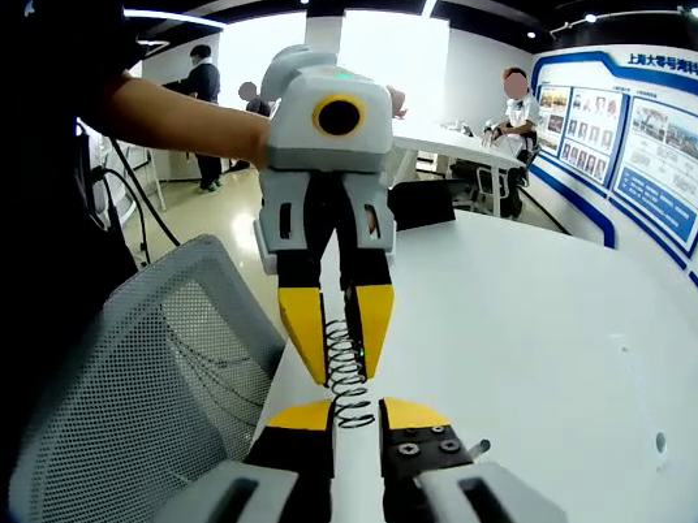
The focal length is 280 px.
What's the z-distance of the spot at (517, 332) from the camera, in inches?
13.8 in
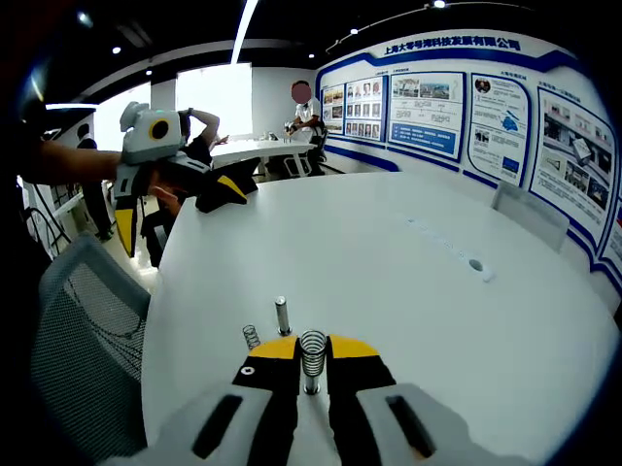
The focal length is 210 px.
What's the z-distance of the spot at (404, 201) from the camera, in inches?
24.5 in
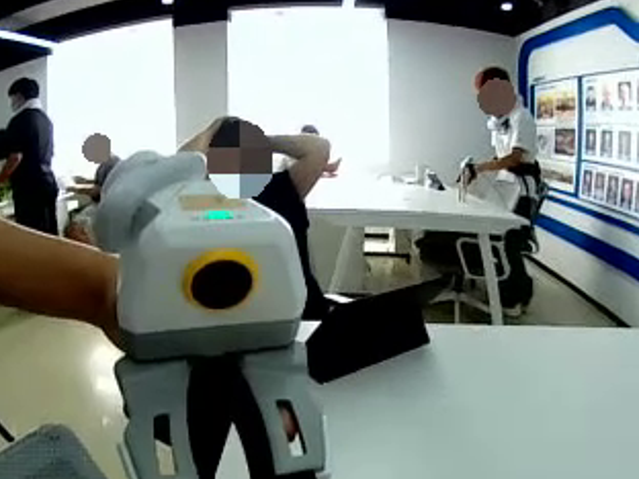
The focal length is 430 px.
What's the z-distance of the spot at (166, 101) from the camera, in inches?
174.8 in
